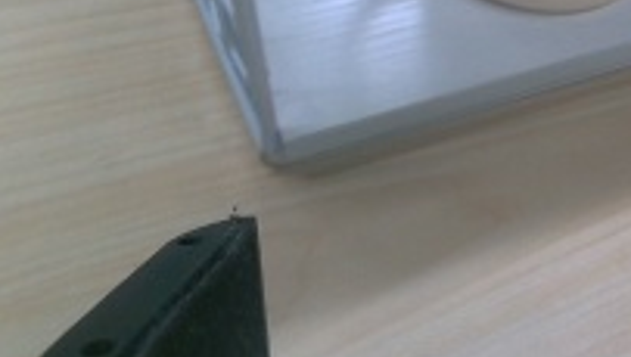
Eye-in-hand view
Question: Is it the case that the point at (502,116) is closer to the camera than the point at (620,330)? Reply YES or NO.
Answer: NO

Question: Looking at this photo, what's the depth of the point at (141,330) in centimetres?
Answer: 7 cm

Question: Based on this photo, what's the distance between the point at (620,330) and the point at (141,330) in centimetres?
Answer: 14 cm

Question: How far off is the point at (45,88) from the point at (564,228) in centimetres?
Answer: 16 cm

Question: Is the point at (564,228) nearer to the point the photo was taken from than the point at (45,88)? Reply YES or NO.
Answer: YES

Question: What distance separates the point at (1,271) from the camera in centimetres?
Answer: 19 cm

